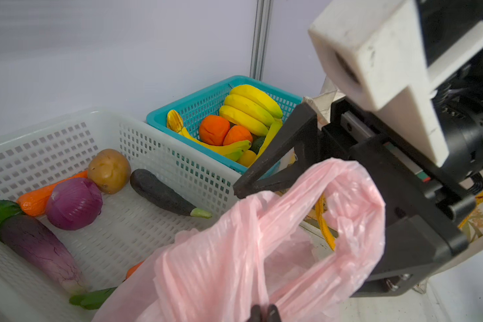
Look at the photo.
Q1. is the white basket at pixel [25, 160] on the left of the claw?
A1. Yes.

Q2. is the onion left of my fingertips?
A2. Yes.

